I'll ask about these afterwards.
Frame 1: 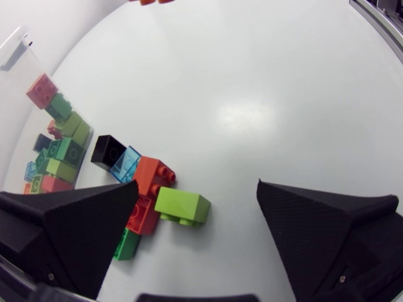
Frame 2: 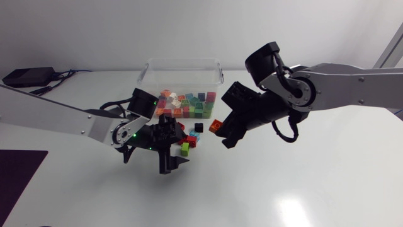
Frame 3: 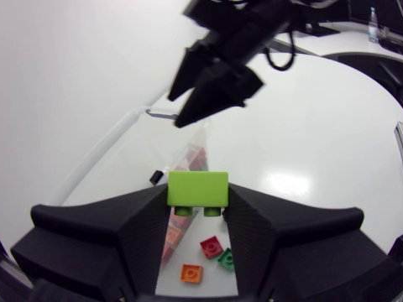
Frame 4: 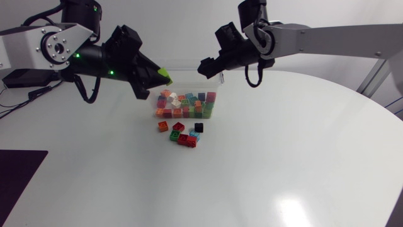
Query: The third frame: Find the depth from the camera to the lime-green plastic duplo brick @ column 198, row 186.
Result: 9.7 centimeters
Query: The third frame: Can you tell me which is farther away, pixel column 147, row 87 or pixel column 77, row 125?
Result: pixel column 147, row 87
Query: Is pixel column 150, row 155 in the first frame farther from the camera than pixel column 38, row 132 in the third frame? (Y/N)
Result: N
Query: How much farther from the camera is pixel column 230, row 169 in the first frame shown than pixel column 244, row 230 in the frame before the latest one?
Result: 9.3 centimeters
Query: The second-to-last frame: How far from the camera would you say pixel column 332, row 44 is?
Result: 82.3 centimeters
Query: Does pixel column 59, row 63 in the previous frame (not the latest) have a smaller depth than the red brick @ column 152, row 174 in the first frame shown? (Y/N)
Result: N
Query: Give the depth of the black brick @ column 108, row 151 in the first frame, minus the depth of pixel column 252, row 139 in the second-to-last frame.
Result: -29.5 centimeters
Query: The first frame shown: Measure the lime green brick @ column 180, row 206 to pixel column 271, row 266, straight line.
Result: 8.5 centimeters
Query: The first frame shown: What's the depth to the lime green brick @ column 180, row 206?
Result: 12.9 centimeters
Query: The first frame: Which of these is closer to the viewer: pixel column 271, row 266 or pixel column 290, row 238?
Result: pixel column 290, row 238
